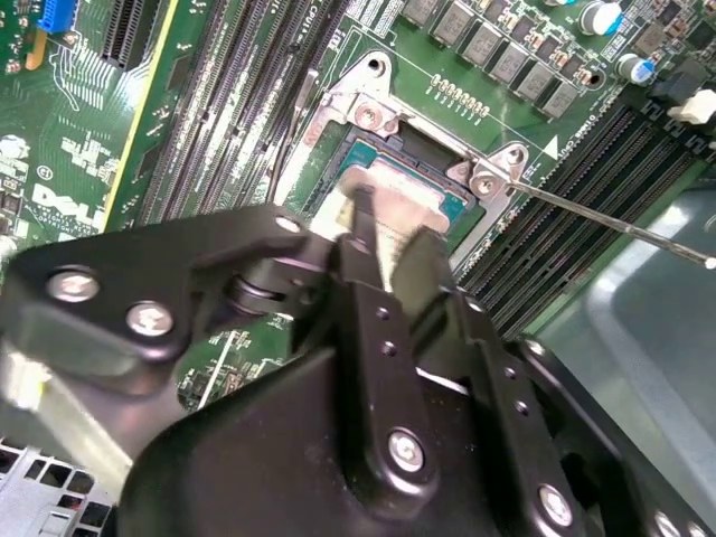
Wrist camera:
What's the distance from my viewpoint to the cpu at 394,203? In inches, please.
It's 6.0 in away.
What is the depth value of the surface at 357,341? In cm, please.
That's 7.9 cm.
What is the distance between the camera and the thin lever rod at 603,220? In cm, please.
Somewhere near 11.2 cm.
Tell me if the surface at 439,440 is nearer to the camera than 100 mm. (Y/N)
Y
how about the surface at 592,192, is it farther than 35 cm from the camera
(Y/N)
N
